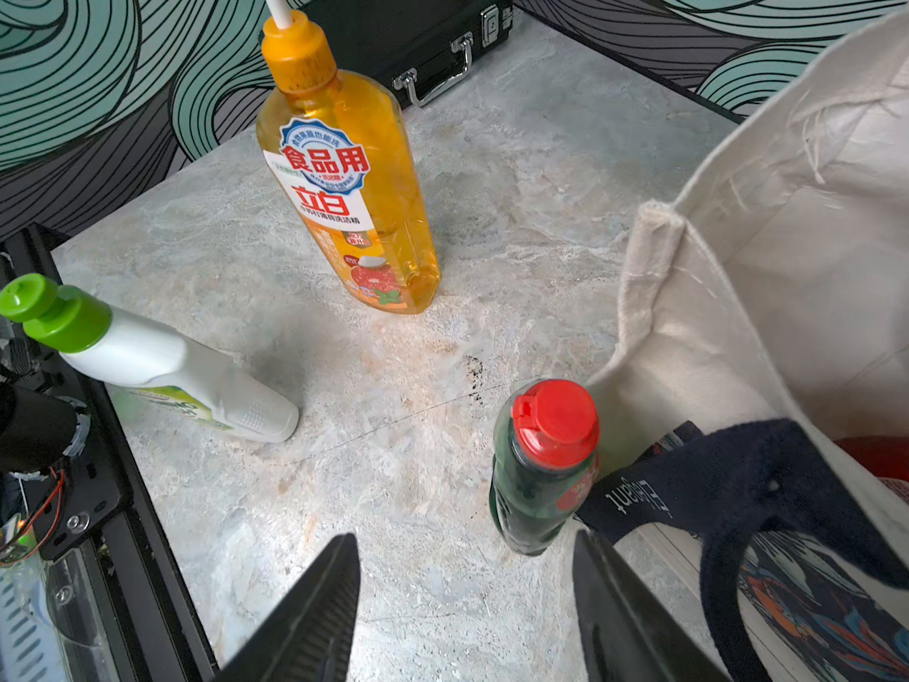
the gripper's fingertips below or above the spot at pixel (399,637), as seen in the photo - above
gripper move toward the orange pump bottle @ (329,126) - 0.073 m to the left; 0.091 m up; 0.173 m forward
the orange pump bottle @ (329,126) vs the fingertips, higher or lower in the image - higher
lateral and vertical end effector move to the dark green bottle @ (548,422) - 0.030 m to the right; 0.004 m up
